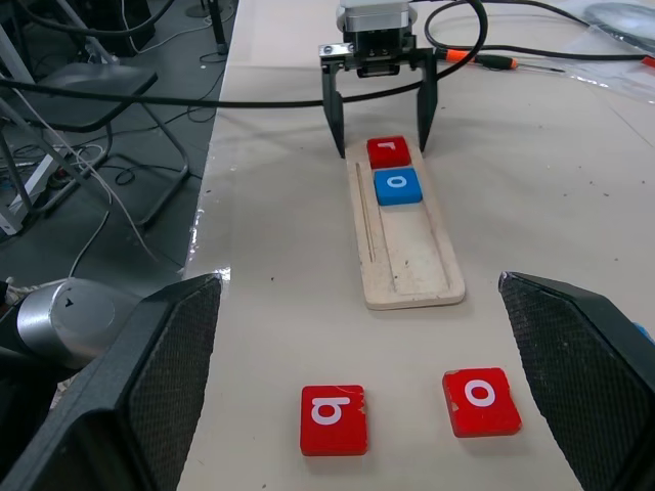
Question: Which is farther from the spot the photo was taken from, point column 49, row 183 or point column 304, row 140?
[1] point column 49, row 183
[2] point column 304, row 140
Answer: [1] point column 49, row 183

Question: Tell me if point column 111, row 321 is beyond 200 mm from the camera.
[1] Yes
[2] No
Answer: [1] Yes

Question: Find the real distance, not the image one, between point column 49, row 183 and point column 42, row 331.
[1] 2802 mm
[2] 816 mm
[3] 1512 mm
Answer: [3] 1512 mm

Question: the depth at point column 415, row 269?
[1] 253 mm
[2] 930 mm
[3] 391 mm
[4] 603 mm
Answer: [1] 253 mm

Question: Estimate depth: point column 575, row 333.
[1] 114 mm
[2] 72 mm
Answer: [2] 72 mm

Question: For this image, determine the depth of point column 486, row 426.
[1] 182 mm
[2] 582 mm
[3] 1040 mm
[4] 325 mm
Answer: [1] 182 mm

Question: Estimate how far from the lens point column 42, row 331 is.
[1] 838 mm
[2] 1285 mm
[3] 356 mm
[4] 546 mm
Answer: [3] 356 mm

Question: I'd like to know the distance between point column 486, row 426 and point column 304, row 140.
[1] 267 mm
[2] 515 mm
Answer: [1] 267 mm

